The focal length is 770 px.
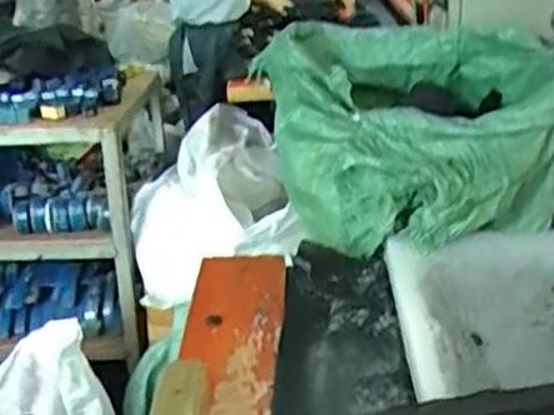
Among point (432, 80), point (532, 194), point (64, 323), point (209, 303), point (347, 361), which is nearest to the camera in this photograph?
point (347, 361)

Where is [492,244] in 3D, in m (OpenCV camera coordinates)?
(0.276, 0.047, 0.979)

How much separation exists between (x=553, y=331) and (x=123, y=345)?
1.311 m

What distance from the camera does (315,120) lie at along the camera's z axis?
115.6cm

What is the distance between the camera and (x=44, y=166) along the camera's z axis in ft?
6.279

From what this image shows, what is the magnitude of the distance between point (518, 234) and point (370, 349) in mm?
297

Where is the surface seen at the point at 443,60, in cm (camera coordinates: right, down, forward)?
(25.1, -22.2, 115.3)

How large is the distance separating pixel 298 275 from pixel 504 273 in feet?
0.821

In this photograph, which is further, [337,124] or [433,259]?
[337,124]

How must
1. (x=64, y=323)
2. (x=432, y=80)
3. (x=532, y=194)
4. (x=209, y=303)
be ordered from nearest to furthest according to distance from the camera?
(x=209, y=303) < (x=532, y=194) < (x=432, y=80) < (x=64, y=323)

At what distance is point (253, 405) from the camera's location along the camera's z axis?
0.725 meters

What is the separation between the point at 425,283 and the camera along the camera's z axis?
0.906m

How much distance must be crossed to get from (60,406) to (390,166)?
0.971 meters

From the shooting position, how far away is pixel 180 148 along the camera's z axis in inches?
87.36

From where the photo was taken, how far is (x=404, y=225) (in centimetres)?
101.2

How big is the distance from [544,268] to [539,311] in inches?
3.94

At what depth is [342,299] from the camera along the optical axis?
36.23 inches

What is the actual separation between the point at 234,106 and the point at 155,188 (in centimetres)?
28.7

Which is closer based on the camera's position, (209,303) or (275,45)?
(209,303)

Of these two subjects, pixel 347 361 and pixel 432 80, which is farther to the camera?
pixel 432 80

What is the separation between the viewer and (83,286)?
192.4 cm

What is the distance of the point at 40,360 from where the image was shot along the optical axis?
1.687 meters

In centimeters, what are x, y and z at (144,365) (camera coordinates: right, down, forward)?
(-31.1, 37.1, 181.1)
